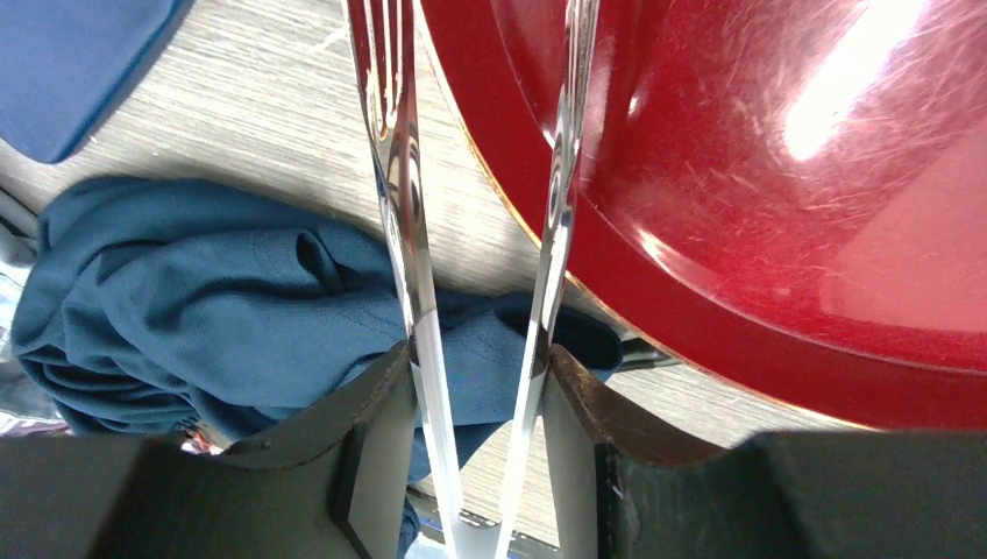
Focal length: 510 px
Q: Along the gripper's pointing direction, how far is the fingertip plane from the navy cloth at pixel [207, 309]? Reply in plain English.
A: The remaining forward travel before the fingers are even with the navy cloth at pixel [207, 309] is 5.7 cm.
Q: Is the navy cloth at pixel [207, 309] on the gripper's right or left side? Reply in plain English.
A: In the photo, the navy cloth at pixel [207, 309] is found to the left of the gripper.
